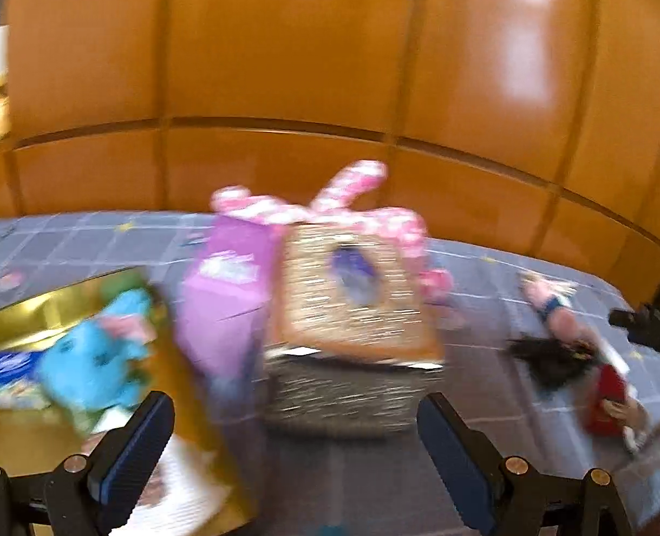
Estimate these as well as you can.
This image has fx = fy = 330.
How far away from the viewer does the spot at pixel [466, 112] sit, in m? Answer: about 0.506 m
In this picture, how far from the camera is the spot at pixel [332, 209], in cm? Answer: about 33.8 cm
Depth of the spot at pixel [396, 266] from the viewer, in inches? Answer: about 11.0 in
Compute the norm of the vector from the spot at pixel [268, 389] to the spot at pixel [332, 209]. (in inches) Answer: about 7.8 in
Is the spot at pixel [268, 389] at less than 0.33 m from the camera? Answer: yes
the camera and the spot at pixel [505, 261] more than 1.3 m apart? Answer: no
